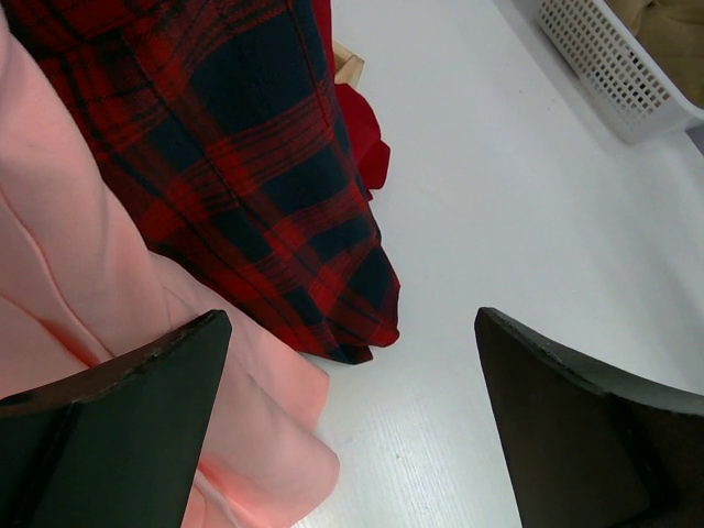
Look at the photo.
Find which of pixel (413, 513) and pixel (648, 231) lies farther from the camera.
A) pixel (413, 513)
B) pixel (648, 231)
B
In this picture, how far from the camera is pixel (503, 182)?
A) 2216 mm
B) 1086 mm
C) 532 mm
C
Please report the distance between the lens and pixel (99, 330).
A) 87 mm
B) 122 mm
B
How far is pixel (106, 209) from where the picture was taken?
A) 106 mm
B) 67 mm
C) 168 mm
A
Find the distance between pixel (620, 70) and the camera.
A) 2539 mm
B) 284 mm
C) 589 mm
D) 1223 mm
C
